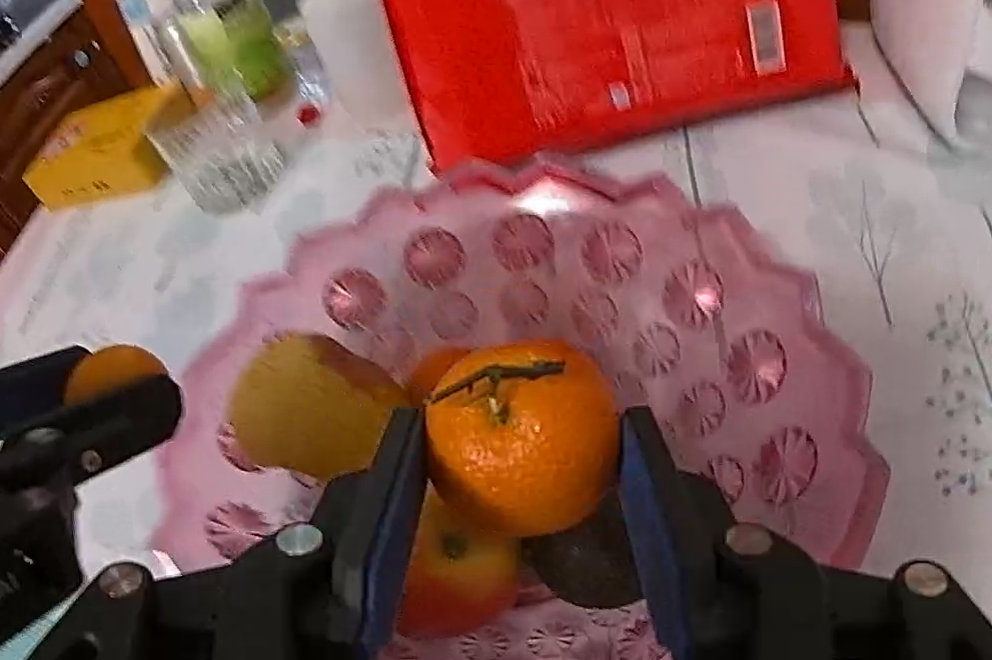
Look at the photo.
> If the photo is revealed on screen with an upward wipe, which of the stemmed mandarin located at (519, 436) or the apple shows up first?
the apple
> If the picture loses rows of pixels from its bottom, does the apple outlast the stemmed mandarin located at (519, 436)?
no
